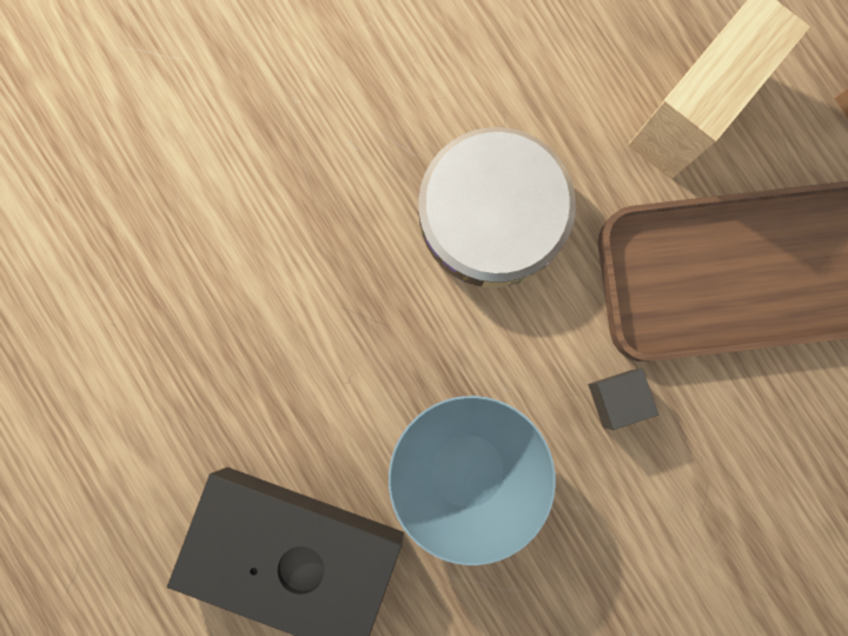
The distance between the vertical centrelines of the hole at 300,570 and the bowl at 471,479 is 4 inches.
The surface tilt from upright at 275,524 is 90 degrees.
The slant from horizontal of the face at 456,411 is 61 degrees.
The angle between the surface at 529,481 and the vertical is 32 degrees.
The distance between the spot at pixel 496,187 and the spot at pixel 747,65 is 5 inches.
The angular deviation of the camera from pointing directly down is 5 degrees.
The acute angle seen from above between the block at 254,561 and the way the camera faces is 68 degrees.
